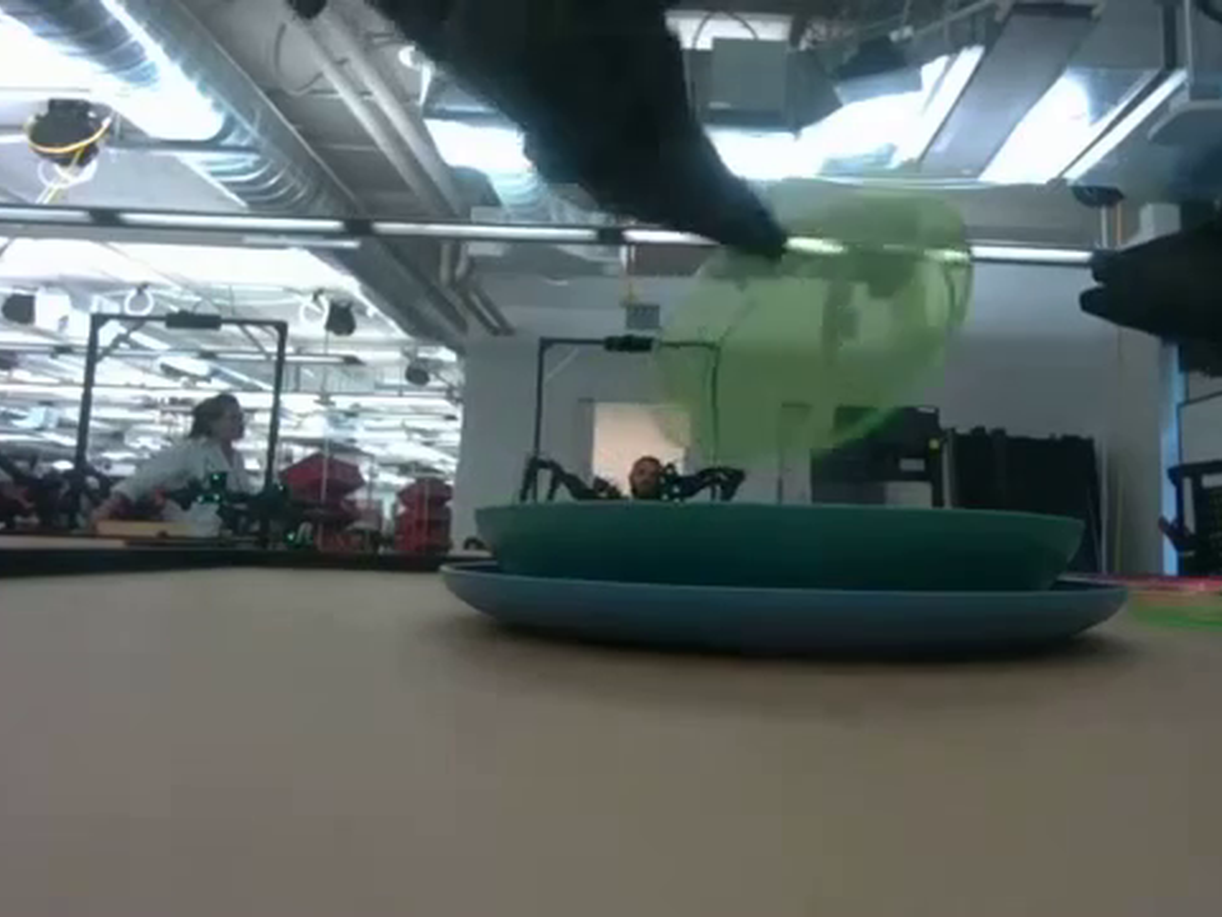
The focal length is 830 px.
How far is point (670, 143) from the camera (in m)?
0.29
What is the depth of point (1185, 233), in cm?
40.5
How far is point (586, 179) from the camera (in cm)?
28.2
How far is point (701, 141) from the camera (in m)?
0.28
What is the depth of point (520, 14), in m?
0.21
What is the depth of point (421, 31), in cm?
28.4
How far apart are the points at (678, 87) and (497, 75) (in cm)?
8.2
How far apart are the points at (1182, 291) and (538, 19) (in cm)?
33.9
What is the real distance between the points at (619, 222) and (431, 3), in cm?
12.7
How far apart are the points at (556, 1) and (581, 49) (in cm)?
4.2
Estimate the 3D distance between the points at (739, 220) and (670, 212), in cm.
2.5
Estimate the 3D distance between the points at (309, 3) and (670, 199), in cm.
16.9
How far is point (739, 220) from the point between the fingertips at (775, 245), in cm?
1.7
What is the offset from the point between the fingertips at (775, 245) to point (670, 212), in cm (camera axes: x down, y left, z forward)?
-0.9, 3.8, -1.1
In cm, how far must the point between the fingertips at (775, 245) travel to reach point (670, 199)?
4.2
